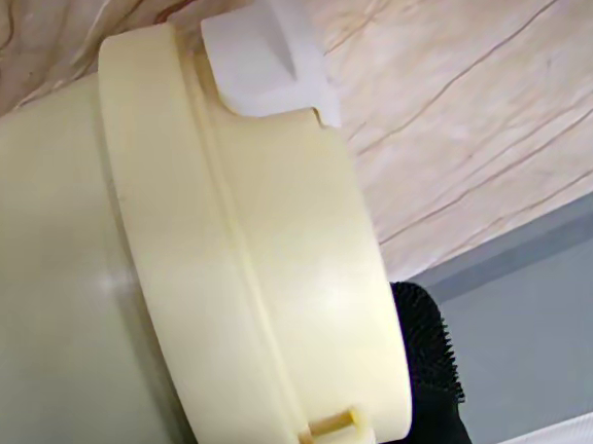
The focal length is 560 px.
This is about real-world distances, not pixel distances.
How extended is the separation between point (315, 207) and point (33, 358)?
1.81 inches

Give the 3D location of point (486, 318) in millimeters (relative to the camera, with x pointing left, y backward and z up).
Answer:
(-83, -282, -44)

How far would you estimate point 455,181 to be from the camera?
22.9 cm

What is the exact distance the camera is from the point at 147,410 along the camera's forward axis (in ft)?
0.251

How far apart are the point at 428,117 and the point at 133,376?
0.135 m

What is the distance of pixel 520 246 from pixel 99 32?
23.3 centimetres

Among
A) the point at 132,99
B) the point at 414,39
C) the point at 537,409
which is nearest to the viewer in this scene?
the point at 132,99

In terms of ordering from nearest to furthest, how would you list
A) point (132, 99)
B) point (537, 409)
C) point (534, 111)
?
1. point (132, 99)
2. point (534, 111)
3. point (537, 409)

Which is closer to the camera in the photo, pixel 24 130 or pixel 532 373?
pixel 24 130

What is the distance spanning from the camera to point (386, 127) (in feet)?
0.592

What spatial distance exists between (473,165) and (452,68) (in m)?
0.063

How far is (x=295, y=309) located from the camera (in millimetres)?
80

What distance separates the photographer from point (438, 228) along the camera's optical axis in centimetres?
26.2

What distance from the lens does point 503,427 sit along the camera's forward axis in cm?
25.9

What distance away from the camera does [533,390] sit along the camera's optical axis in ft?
0.857

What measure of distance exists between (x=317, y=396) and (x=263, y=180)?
0.031m

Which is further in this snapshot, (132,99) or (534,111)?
(534,111)

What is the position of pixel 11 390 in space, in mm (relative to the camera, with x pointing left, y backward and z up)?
(41, -75, -25)

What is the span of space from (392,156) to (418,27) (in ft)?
0.180

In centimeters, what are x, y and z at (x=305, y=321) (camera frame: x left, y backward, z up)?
(-0.1, -8.0, -1.4)

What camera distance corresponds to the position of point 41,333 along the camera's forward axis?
0.074m

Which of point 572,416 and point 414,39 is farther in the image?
point 572,416

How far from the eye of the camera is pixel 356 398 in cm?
8.5
